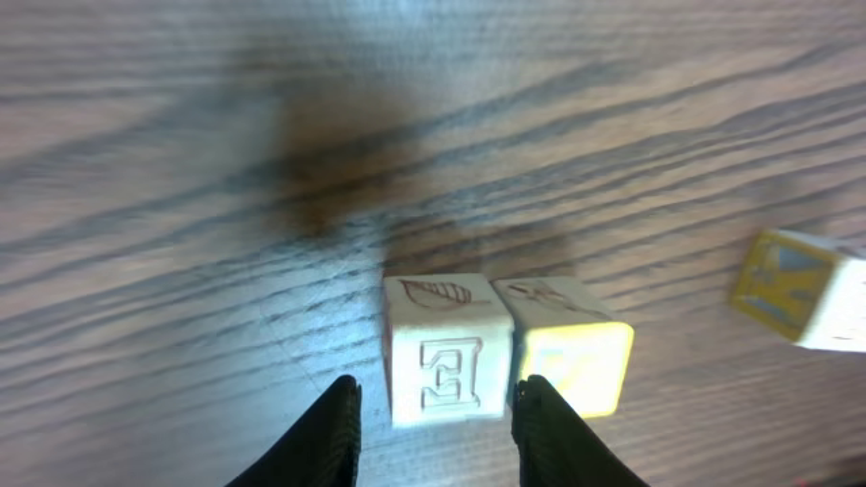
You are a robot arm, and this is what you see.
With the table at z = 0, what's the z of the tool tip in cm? around 4.3 centimeters
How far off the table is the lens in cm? around 12.0 centimeters
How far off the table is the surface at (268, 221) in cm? around 0.0 centimeters
